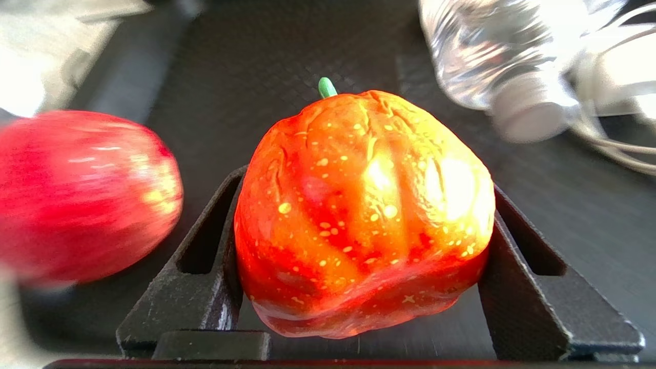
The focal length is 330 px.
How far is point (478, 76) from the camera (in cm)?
16.9
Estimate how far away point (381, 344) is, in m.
0.148
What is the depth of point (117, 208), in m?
0.142
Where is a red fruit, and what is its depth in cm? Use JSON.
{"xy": [92, 185], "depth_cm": 13.5}
